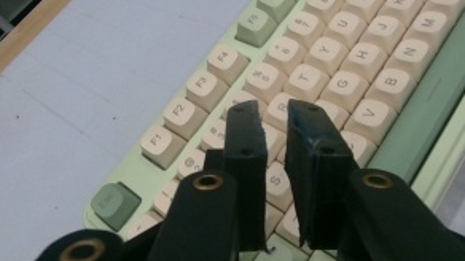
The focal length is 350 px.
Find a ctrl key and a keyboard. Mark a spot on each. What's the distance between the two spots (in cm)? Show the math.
Ctrl key: at (115, 202), depth ~ 16.5 cm
Keyboard: at (384, 42), depth ~ 16.8 cm
Gap across the image ~ 15.2 cm
Depth gap = 16.8 - 16.5 = 0.3 cm
Distance = sqrt(gap across the image**2 + depth gap**2) = sqrt(15.2**2 + 0.3**2) = 15.2 cm
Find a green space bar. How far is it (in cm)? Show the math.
Location: (408, 142)
Edges: (424, 77), (459, 99)
Span in the image = sqrt((459 - 424)**2 + (99 - 77)**2) = 41 px
Physical span ~ 1.7 cm
Depth = focal length * physical span / span in the image = 350 * 1.7 / 41 = 14.5 cm
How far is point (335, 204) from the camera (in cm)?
8.5
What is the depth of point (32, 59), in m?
0.32
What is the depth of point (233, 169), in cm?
8.3
